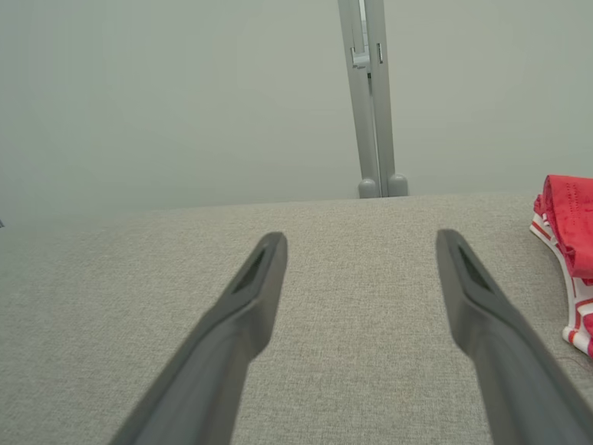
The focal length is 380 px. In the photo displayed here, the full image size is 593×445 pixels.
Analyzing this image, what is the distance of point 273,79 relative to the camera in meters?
0.632

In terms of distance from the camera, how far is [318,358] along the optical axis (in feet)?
0.881

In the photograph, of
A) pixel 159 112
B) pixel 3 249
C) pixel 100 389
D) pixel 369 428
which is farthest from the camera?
pixel 159 112

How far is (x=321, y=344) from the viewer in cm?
27.8

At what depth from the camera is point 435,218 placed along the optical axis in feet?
1.282

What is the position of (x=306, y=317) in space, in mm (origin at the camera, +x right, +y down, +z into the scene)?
(8, 75, 302)

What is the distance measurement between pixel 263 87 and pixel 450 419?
571mm

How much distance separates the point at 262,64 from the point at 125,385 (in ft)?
1.668

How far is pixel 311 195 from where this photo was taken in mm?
742

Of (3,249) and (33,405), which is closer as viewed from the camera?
(33,405)

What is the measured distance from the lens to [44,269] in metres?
0.458

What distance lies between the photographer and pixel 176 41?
0.629 meters

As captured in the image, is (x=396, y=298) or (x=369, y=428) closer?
(x=369, y=428)

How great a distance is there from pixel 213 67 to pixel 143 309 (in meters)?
0.443

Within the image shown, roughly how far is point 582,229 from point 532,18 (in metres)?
0.427

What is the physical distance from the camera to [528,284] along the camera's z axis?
28.1cm

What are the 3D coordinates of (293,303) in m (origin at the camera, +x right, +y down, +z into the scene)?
(-0.002, 0.067, 0.317)

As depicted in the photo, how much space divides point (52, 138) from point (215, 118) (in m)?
0.356

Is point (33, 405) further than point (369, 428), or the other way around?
point (33, 405)

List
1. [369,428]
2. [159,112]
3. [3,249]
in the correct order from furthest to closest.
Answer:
1. [159,112]
2. [3,249]
3. [369,428]

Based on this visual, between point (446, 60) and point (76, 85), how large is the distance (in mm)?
651

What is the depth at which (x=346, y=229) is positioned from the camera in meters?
0.403

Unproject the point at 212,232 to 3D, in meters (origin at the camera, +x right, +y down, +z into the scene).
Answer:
(-0.096, 0.012, 0.449)
